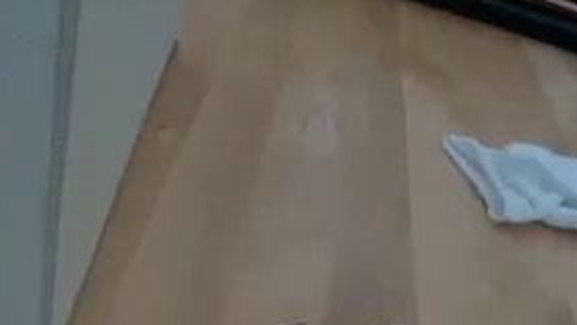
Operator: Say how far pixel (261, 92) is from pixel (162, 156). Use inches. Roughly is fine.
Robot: 4 inches
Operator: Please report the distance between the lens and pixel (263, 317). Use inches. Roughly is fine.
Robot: 11 inches
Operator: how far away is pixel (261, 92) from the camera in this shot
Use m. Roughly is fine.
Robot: 0.43 metres
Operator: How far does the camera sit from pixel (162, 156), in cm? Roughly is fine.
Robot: 34 centimetres
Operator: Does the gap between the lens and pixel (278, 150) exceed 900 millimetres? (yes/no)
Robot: no
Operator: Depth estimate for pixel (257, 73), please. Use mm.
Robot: 446 millimetres
